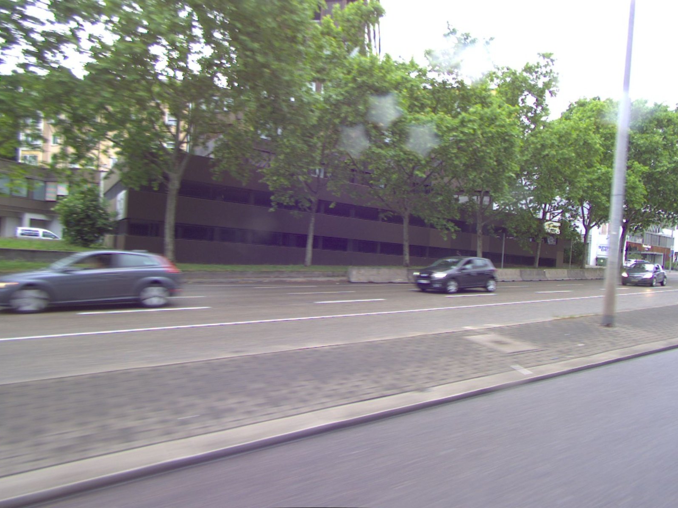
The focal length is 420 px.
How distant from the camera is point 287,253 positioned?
30.1 m

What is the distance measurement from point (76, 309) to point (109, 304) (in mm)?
864

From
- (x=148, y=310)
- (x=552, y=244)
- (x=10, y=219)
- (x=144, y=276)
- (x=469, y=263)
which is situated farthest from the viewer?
(x=552, y=244)

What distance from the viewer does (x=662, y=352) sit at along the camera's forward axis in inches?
281

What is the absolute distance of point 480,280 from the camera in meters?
18.4

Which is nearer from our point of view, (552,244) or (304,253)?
(304,253)

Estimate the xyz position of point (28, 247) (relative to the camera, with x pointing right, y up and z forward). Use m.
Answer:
(-16.36, 0.35, 21.33)

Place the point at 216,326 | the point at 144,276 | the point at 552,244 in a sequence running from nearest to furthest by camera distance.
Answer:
the point at 216,326, the point at 144,276, the point at 552,244

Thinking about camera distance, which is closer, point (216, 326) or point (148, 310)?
point (216, 326)

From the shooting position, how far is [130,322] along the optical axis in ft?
25.4

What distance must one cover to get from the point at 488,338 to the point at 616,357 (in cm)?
191

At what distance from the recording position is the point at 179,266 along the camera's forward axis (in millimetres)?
10877

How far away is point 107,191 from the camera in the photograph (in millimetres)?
32706

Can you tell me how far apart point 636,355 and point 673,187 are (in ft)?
129

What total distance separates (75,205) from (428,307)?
24174mm

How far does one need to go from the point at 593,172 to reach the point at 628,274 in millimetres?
7737

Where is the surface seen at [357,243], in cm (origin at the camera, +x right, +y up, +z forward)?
(184, 102, 4336)

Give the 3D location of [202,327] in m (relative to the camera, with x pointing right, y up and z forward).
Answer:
(-2.49, -1.28, 7.46)

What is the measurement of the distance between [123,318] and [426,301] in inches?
328

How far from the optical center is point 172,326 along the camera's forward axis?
741 cm

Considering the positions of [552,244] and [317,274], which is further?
[552,244]

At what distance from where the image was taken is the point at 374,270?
75.4 ft

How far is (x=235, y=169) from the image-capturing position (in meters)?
22.8
